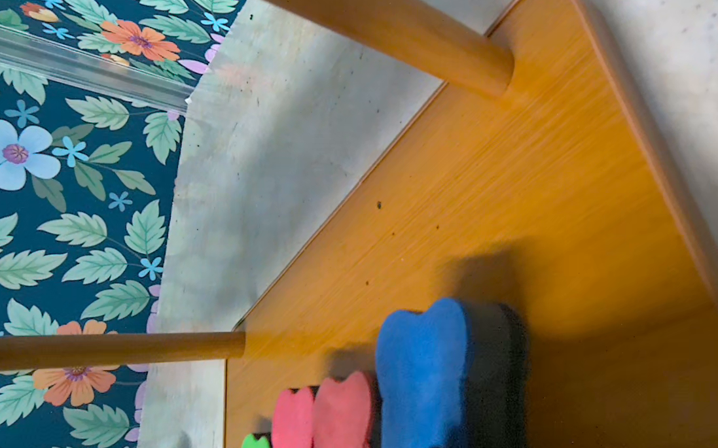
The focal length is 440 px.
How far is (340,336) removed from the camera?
0.192m

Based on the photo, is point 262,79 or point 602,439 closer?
point 602,439

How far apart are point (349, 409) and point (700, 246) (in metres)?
0.100

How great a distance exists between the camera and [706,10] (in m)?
0.083

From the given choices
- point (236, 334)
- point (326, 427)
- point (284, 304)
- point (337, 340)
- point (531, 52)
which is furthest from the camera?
point (236, 334)

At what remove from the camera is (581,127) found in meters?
0.099

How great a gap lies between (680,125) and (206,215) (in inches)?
18.61

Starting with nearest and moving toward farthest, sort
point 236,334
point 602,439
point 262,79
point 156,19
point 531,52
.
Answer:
point 602,439
point 531,52
point 236,334
point 262,79
point 156,19

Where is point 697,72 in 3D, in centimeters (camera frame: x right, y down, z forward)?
(7.4, -3.1, 8.3)

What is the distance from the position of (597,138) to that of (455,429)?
69 millimetres

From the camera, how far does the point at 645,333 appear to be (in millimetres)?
80

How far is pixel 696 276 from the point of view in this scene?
0.073 meters

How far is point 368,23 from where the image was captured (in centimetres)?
10.2

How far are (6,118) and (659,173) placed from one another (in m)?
0.846

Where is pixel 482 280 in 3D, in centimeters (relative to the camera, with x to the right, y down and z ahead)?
(3.6, 1.5, 12.2)

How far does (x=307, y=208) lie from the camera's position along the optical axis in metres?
0.264

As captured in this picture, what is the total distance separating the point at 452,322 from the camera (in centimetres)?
9.5

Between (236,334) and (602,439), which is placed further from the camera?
(236,334)

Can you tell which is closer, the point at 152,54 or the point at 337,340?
the point at 337,340

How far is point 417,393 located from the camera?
101 millimetres

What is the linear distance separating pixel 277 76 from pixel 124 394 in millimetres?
579

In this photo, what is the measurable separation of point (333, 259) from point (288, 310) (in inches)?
2.03

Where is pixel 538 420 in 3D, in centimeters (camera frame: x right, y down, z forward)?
(4.3, 4.4, 9.8)
